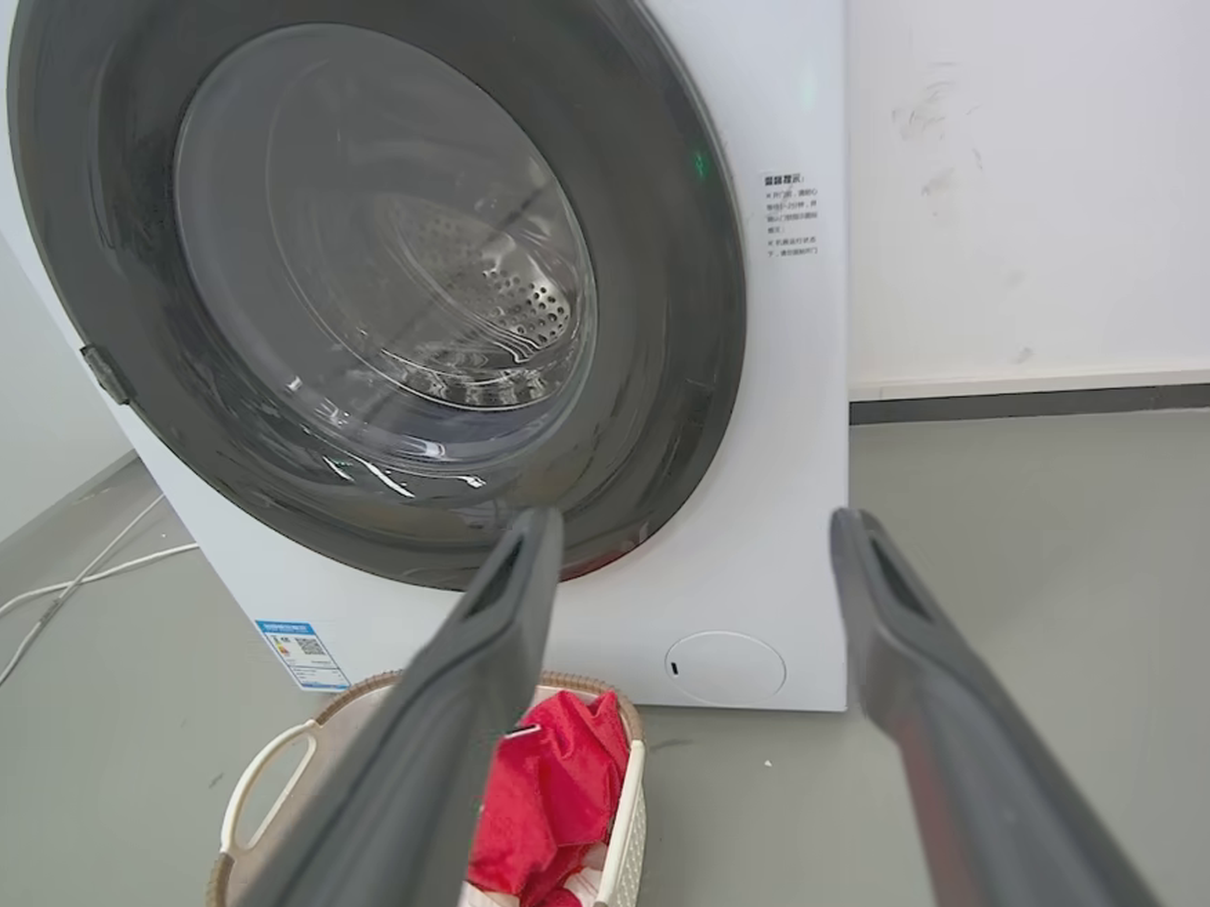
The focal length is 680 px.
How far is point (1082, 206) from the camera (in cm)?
90.1
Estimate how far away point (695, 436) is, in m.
0.446
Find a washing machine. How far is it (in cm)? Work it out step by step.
Pixel: (428, 243)
Edge pixels: (73, 354), (844, 354)
Size in pixels = 844 − 73 = 771 px
Actual size ≈ 54.5 cm
Depth = focal length × actual size / size in pixels = 680 × 54.5 / 771 = 48.1 cm
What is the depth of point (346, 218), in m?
0.483
